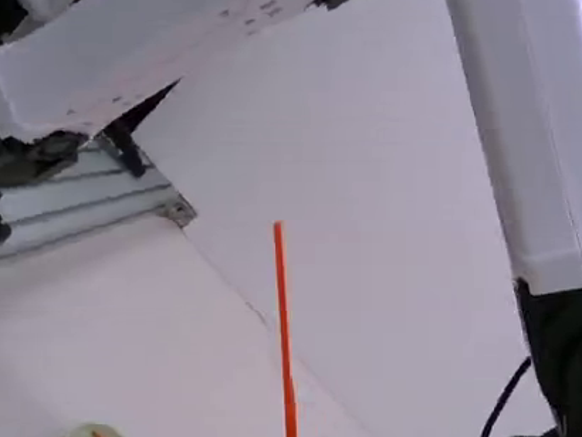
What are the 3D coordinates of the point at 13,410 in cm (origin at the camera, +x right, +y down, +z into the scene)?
(-21.0, 14.5, 40.7)

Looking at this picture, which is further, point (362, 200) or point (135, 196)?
point (362, 200)

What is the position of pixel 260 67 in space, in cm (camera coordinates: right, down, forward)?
(-4.2, -20.8, 79.6)

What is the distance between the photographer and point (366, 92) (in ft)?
2.534

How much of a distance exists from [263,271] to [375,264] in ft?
0.550

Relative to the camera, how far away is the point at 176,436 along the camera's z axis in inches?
20.43

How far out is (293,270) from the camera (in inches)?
32.65

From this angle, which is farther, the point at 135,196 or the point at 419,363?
the point at 419,363

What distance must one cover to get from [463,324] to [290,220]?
0.294 m

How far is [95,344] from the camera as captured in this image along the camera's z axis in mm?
527

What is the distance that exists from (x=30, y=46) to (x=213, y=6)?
0.111 meters

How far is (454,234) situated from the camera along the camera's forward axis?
2.558 feet

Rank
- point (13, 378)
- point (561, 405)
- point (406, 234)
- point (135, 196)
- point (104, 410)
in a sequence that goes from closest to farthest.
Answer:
1. point (561, 405)
2. point (13, 378)
3. point (104, 410)
4. point (135, 196)
5. point (406, 234)

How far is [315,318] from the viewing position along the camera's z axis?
32.83 inches

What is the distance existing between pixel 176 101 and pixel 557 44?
26.08 inches

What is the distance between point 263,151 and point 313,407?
37.4 centimetres

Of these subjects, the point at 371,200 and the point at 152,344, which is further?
the point at 371,200

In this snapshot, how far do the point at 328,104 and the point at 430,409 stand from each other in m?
0.477

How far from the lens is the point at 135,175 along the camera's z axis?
0.775 metres

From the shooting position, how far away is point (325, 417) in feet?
2.565

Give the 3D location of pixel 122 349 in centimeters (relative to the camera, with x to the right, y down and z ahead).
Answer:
(-16.9, 13.2, 55.0)

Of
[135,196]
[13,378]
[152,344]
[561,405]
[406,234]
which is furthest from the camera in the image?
[406,234]

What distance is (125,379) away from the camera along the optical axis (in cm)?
52.3
